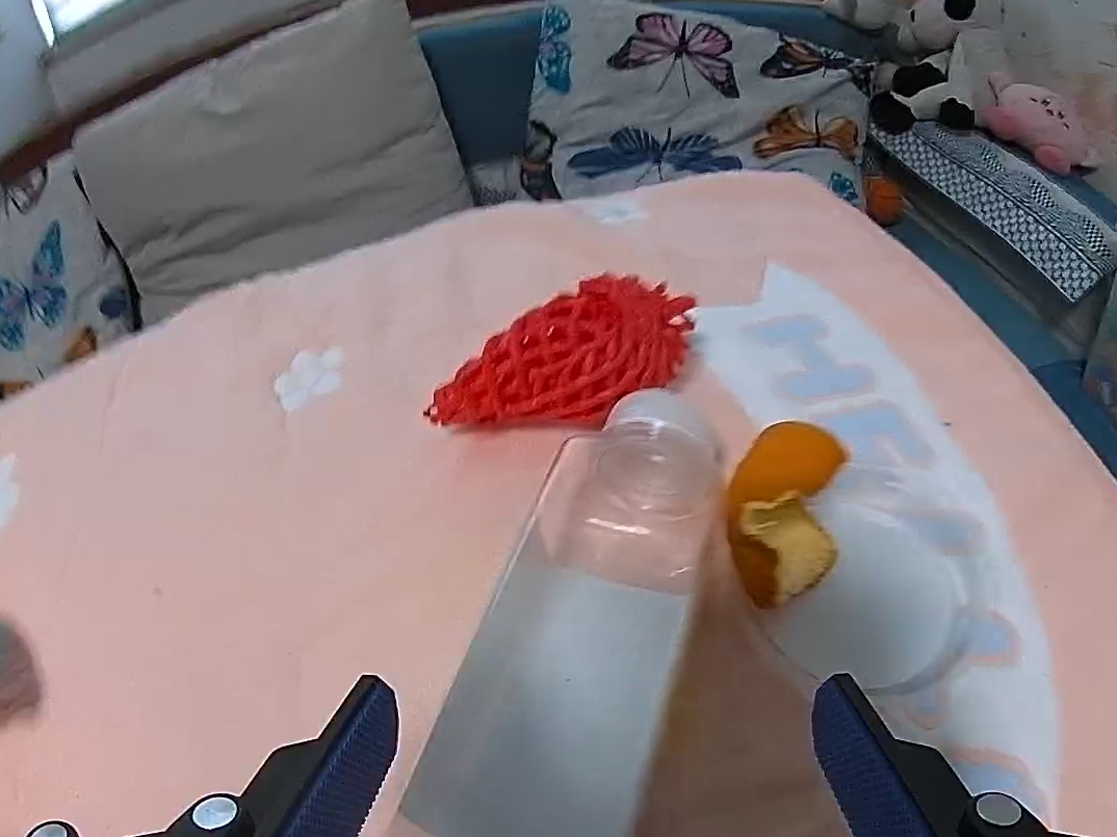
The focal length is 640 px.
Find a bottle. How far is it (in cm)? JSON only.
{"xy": [529, 777], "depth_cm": 13.9}
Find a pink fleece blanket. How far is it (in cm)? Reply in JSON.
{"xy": [224, 518], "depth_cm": 23.9}
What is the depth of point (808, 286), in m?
0.319
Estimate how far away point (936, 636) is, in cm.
19.4
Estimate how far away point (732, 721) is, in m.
0.182
